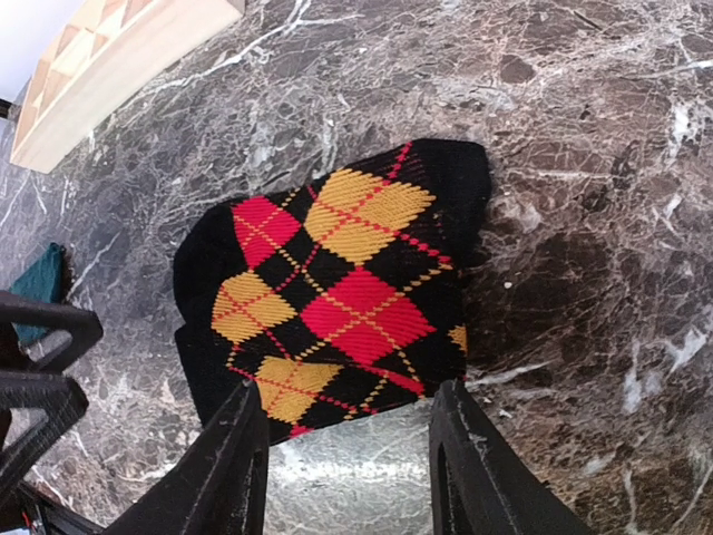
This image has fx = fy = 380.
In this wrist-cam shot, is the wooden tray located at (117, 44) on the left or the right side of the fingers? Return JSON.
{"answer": "left"}
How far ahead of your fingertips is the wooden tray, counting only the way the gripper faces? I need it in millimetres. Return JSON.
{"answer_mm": 215}
